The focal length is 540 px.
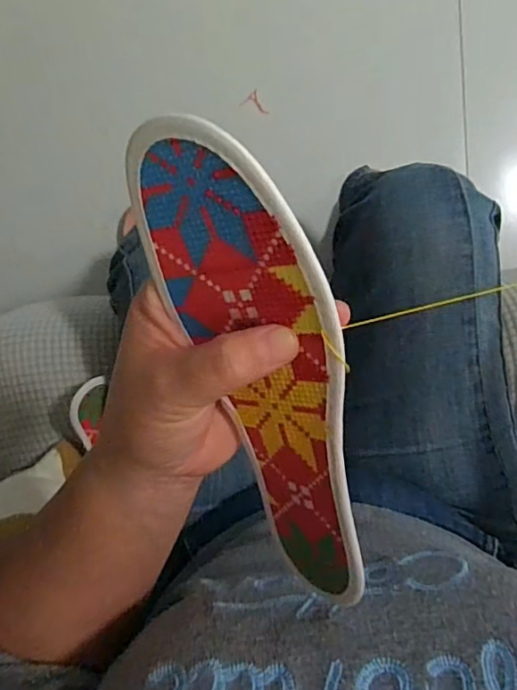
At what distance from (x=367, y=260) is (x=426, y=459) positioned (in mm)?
173

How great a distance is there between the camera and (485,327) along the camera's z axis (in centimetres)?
42.7

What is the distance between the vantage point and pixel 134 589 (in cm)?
29.1

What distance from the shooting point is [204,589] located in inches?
11.21

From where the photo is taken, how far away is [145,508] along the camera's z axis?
0.247 meters

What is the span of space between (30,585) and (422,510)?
284 millimetres

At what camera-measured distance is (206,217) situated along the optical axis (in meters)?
0.185

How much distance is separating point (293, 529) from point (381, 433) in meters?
0.206

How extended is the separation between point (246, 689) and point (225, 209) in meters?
0.193

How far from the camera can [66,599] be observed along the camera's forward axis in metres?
0.280

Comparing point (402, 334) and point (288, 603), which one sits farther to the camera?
point (402, 334)

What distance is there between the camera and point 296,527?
256 millimetres

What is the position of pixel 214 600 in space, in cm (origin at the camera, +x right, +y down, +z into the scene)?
(-2.2, 12.9, 27.0)

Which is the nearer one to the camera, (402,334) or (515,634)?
(515,634)

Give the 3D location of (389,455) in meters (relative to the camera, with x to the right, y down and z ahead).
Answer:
(0.111, 0.094, 0.451)

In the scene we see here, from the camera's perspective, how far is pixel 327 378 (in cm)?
19.7

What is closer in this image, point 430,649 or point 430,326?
point 430,649

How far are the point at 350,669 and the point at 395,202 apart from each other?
31.9 centimetres

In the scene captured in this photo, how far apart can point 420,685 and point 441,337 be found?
26.1 cm

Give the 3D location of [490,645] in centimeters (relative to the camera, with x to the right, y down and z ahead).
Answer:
(10.0, 13.0, 23.1)

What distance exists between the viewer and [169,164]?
0.582 ft

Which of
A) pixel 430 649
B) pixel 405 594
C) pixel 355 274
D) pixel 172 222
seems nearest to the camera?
pixel 172 222

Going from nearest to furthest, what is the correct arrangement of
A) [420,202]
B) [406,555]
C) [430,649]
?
[430,649]
[406,555]
[420,202]
